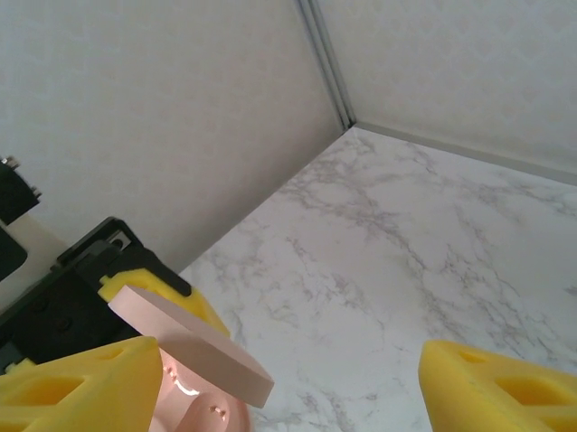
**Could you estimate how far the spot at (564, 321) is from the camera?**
16.0 inches

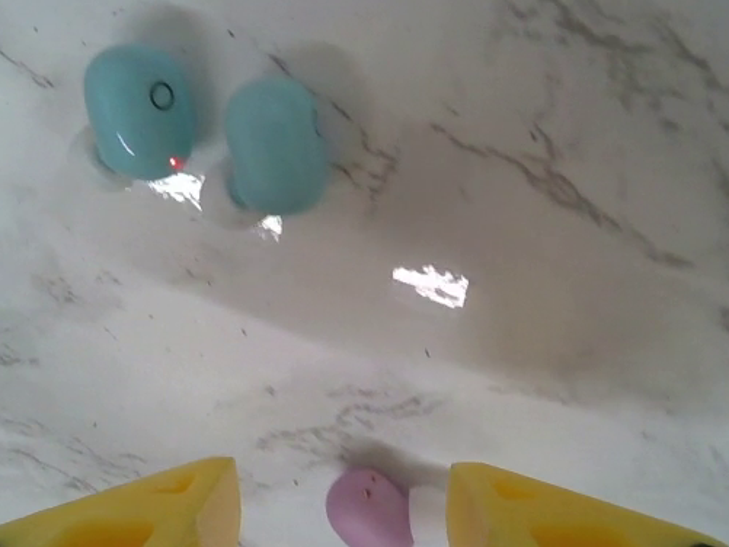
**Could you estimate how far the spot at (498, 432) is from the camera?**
4.6 inches

